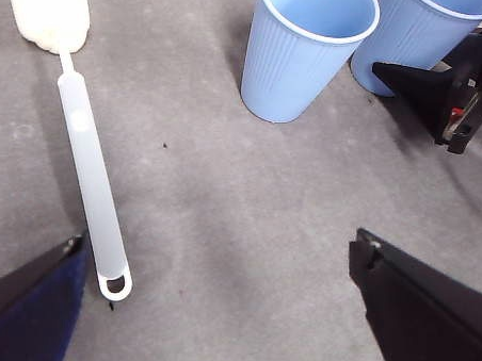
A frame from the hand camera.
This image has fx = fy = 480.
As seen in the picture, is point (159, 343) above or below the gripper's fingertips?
below
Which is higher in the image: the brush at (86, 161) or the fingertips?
the brush at (86, 161)
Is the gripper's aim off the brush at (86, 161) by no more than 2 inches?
no
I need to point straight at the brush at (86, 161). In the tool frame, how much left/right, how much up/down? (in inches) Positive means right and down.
-3.4, 1.8
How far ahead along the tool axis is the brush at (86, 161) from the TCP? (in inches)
6.9
